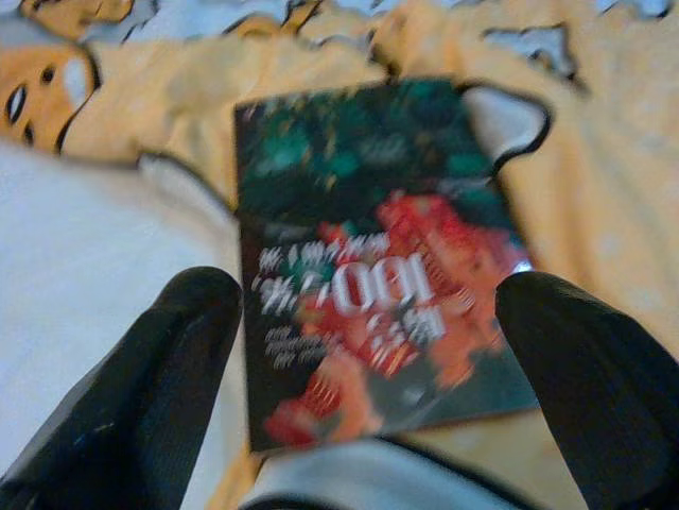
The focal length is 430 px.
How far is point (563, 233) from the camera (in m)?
0.198
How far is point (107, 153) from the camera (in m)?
0.276
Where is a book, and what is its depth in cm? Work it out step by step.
Location: (380, 239)
Opposite edges: (243, 277), (522, 243)
Span in pixels = sqrt((522 - 243)**2 + (277 - 243)**2) = 281 px
Actual span ~ 13.8 cm
Distance = focal length * actual span / span in pixels = 430 * 13.8 / 281 = 21.1 cm
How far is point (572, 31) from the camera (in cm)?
35.7
